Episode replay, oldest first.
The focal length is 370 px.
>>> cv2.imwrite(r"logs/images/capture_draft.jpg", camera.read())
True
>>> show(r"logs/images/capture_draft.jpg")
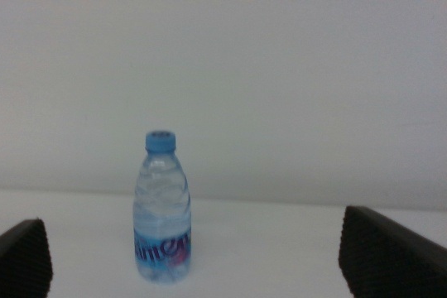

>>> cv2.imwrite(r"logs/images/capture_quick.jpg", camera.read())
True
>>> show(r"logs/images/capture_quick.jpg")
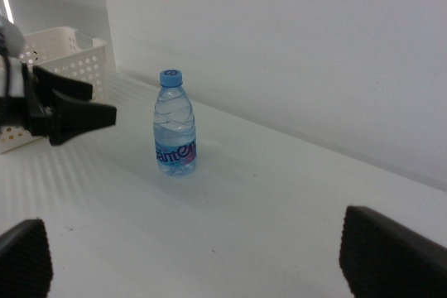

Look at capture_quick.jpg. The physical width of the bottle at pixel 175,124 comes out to 0.06 metres.
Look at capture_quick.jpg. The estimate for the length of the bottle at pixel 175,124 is 0.16 metres.
